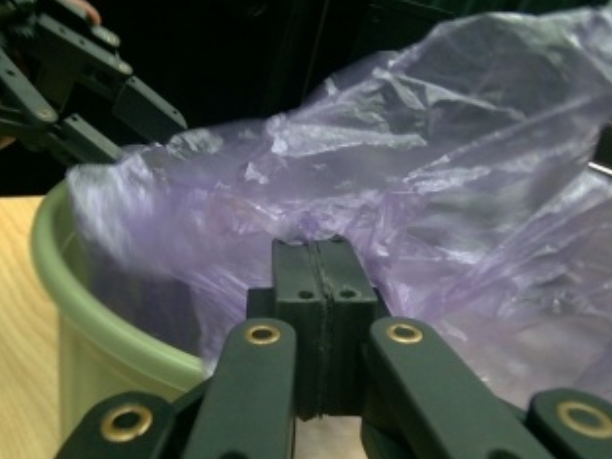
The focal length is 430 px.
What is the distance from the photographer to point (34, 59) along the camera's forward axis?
0.216m

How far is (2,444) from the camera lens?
27.3cm

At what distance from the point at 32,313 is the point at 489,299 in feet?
1.312

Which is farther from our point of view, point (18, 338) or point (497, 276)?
point (18, 338)

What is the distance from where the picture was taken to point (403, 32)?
1.531 metres

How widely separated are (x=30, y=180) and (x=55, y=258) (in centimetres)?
143.7

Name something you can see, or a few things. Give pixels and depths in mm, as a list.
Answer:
- bag (464,163): 155 mm

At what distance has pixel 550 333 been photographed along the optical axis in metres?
0.137

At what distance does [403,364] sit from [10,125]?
19.0 centimetres

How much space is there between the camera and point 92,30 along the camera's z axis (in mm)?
226

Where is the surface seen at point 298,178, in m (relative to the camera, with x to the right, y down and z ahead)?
(-0.003, -0.018, 0.147)

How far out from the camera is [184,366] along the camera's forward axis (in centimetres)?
13.1

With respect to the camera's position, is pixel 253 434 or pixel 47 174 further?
pixel 47 174

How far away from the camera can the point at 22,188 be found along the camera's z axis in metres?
1.327

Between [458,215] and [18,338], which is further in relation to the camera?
[18,338]

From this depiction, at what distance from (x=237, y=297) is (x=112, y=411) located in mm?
77

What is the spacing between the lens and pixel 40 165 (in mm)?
1339

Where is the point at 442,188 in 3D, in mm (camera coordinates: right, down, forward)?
(46, -14, 149)
